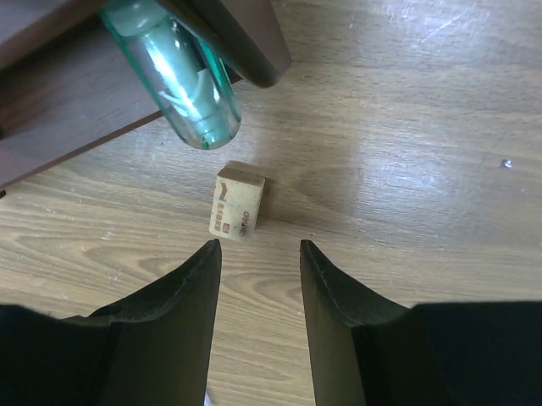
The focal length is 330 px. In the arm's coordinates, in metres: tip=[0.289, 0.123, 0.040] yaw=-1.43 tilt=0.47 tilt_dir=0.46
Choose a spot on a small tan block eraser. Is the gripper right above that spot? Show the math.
Small tan block eraser: pixel (238, 189)
Going straight down, the gripper lands at: (269, 221)
Error right in the image: about -0.013 m
Error up in the image: about 0.022 m
Image right, in the arm's axes = (cos(yaw), sin(yaw)) = (cos(-1.43), sin(-1.43)) = (0.140, -0.990)
Image up, in the arm's axes = (-sin(yaw), cos(yaw)) = (0.990, 0.140)
Move = error right * image right + error up * image up = -0.013 * (0.140, -0.990) + 0.022 * (0.990, 0.140) = (0.020, 0.016) m
Target = tip + move = (0.289, 0.123) + (0.020, 0.016) = (0.309, 0.139) m
Length of the move = sqrt(0.020^2 + 0.016^2) = 0.026 m
Lined up (within 0.02 m)? 0.026 >= 0.02, so no
